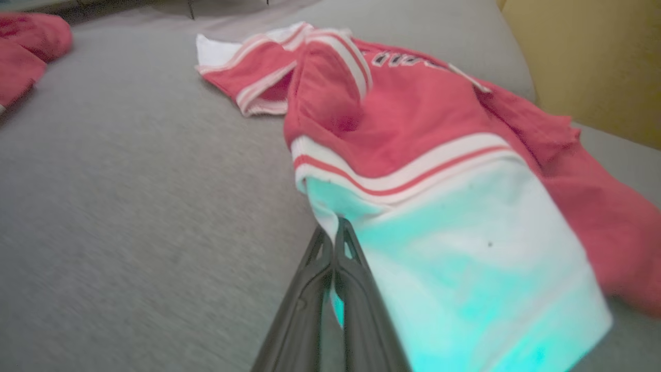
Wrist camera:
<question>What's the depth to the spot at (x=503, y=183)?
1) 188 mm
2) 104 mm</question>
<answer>2)</answer>
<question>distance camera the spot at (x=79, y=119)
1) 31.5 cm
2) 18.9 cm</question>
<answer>2)</answer>
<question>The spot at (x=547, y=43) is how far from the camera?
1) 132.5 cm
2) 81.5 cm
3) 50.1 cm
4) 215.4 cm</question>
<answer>3)</answer>
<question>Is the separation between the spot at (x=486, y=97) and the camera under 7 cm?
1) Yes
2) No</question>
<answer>2)</answer>
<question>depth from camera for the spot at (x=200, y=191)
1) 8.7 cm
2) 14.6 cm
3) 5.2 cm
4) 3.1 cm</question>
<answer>2)</answer>
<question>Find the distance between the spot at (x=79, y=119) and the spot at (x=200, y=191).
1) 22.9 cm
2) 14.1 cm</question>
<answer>2)</answer>
